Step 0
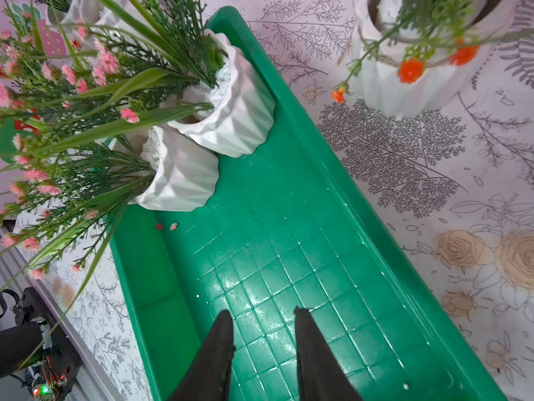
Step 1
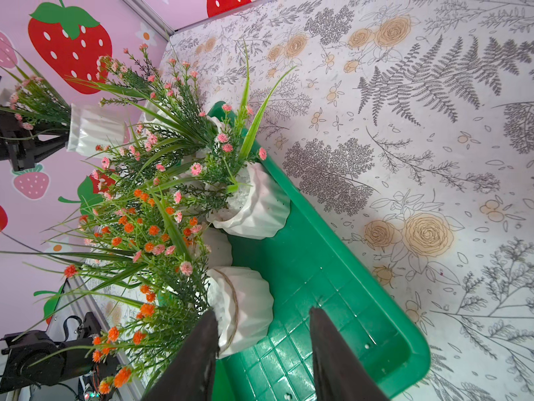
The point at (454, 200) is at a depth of 215 mm.
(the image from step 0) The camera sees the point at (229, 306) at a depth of 252 mm.
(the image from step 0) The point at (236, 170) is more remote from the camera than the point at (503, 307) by 96 mm.
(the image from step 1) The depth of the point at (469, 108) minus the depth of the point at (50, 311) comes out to -433 mm.
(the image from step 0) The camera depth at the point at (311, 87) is 236 mm.
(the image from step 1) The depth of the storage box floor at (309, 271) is 273 mm.
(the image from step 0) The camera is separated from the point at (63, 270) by 388 mm.
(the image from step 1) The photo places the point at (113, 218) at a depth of 254 mm.
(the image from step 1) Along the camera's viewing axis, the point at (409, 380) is 156 mm out.
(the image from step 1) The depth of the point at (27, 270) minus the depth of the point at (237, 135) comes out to 375 mm.
